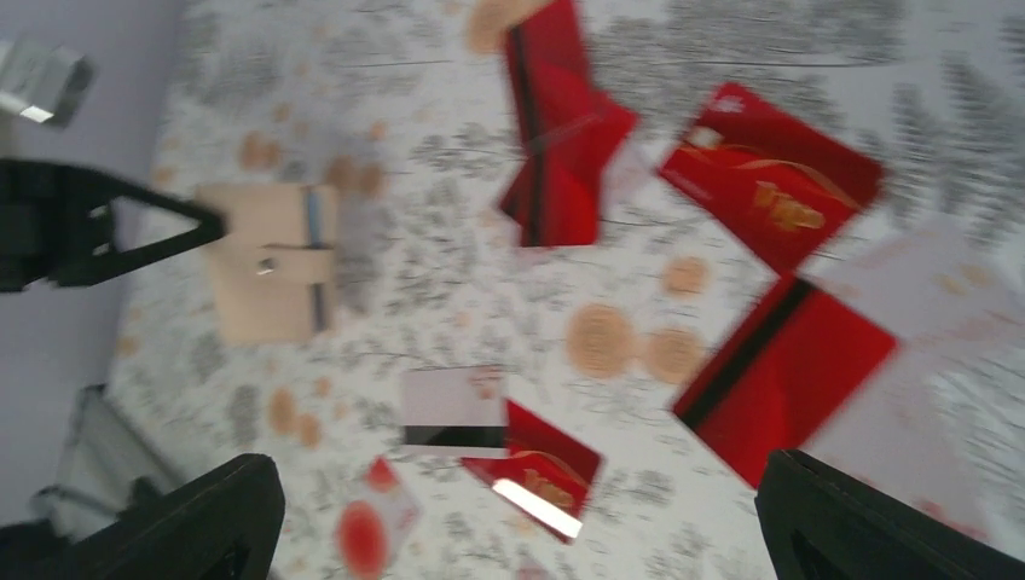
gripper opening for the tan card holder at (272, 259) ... 83 mm
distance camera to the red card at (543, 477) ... 287 mm
